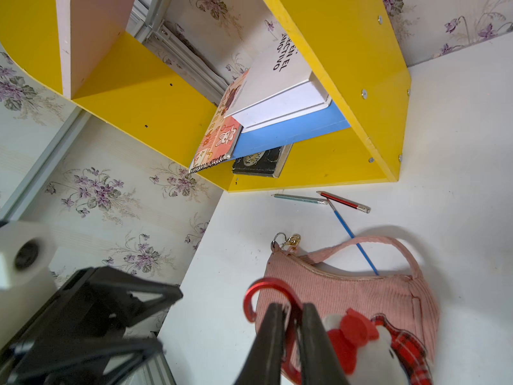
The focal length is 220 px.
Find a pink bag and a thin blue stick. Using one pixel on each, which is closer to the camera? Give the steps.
Pink bag: pixel (397, 295), depth ≈ 23.2 cm
Thin blue stick: pixel (337, 214), depth ≈ 37.4 cm
Compare the depths: 23.2 < 37.4
Answer: pink bag
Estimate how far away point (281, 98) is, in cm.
31.1
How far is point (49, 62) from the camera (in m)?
0.407
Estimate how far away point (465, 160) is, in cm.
28.1
